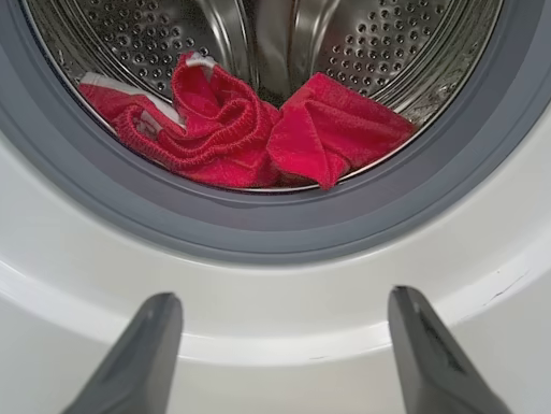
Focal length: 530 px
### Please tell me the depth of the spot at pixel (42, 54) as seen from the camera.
11.7 inches.

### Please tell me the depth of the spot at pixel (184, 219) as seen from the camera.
12.3 inches.

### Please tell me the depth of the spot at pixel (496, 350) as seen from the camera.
14.2 inches.

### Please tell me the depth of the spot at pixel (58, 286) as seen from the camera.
13.0 inches.

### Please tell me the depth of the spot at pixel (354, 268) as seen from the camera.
13.4 inches.

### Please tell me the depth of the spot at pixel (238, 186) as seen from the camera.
14.3 inches.

